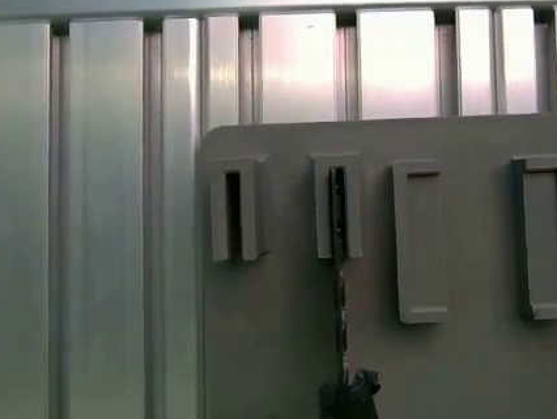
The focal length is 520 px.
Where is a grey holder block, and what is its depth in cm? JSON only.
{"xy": [543, 177], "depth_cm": 18.8}
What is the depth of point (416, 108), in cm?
20.6
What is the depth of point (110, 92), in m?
0.209
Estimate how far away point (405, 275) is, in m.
0.187
